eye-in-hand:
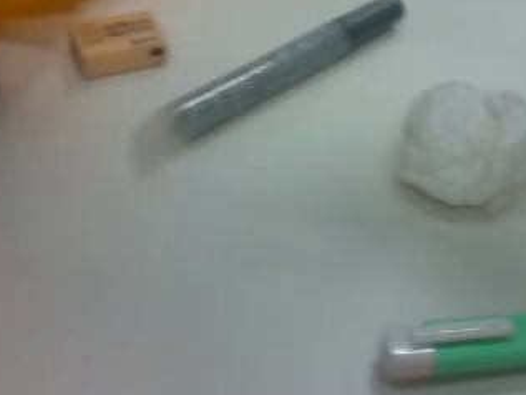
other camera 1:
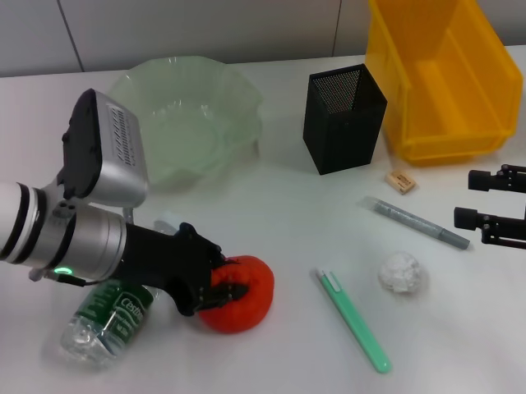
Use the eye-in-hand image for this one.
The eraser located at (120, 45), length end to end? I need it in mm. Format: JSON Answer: {"estimate_mm": 33}
